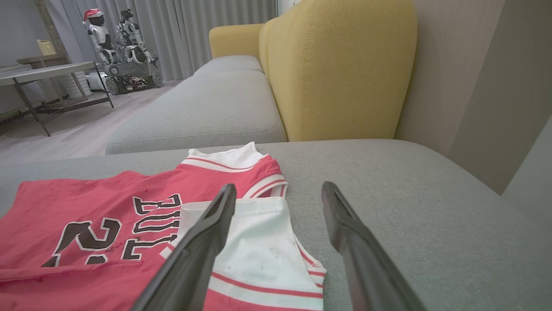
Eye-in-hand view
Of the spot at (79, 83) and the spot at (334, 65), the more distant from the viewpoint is the spot at (79, 83).
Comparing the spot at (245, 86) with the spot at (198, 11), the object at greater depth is the spot at (198, 11).
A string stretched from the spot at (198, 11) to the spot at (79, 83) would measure 1.86 m.
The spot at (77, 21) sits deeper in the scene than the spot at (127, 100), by 0.41 m.
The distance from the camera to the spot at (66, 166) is 0.43 m.
